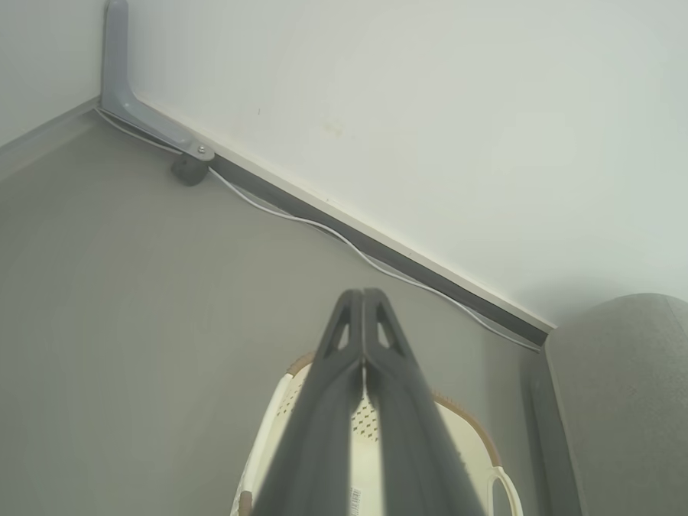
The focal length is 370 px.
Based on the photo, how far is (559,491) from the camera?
1.819 ft

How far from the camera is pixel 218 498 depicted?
431 millimetres

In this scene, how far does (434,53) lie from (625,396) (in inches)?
23.40

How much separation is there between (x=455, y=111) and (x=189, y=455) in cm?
62.9

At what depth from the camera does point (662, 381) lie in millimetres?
479

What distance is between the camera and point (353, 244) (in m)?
0.83

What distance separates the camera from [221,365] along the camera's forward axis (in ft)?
1.78

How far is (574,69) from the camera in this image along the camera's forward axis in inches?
20.67

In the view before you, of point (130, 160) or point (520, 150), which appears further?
point (130, 160)

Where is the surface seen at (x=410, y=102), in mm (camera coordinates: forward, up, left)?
(616, 259, -112)

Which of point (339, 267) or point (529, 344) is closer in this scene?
point (339, 267)

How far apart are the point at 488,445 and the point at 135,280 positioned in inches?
21.59

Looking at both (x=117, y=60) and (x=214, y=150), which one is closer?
(x=117, y=60)

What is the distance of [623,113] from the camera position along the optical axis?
1.778 ft

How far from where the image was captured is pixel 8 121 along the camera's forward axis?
527 mm

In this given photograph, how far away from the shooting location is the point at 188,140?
72.2cm

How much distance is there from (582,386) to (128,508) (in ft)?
2.19

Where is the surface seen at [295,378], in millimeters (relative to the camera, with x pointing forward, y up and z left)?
(406, -131, 52)

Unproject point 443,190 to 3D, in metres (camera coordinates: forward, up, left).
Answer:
(0.707, 0.130, -0.193)

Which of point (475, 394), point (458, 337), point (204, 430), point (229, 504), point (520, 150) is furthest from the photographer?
point (458, 337)

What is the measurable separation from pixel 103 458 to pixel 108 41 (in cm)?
61.3

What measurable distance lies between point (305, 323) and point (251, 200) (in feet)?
0.97

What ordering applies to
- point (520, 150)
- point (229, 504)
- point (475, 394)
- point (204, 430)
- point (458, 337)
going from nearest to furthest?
point (229, 504) < point (204, 430) < point (520, 150) < point (475, 394) < point (458, 337)
